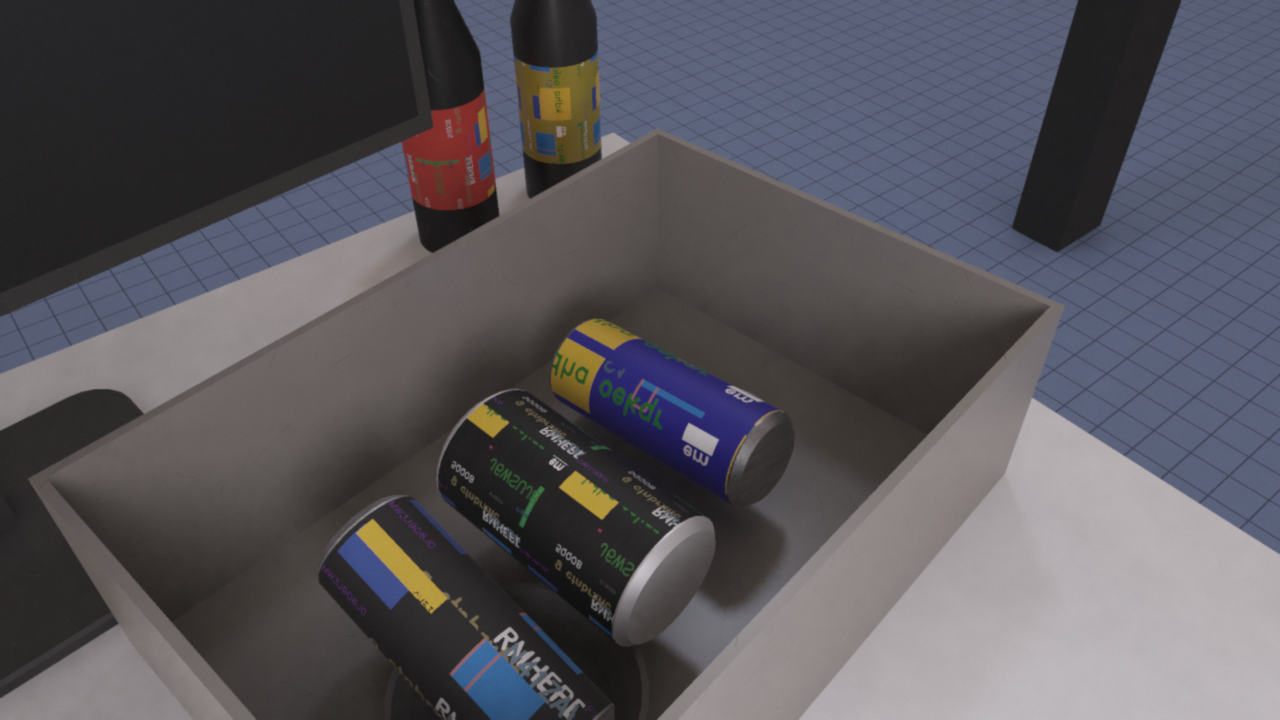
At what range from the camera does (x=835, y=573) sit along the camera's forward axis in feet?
1.253

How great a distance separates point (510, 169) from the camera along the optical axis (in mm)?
1955

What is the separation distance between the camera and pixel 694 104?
215.1cm

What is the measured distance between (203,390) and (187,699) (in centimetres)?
13.0

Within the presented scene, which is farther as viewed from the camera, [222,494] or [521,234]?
[521,234]

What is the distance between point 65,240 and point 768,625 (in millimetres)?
362

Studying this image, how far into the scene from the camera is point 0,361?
1.539 meters

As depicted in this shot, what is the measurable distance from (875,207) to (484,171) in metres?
1.294

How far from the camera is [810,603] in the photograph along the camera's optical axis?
37.4 centimetres

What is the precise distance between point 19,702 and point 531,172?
0.463 meters

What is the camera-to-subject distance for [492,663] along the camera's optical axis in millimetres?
390

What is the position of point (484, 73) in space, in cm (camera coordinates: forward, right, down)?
(226.8, -35.5, -65.5)

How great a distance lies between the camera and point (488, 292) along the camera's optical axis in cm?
54.9

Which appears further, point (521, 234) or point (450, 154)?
point (450, 154)

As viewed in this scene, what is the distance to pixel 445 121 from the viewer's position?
0.641 m

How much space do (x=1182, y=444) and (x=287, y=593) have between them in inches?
51.07

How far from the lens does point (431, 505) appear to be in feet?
1.760

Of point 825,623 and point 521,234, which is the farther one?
point 521,234

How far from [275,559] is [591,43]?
1.300ft

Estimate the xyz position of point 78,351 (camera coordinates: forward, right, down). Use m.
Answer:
(0.637, -0.360, -0.005)

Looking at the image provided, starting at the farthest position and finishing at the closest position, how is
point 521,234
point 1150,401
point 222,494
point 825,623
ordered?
1. point 1150,401
2. point 521,234
3. point 222,494
4. point 825,623

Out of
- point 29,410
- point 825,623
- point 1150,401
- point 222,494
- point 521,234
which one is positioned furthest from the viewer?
point 1150,401

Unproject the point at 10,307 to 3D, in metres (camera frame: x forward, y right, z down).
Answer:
(0.456, -0.289, -0.024)
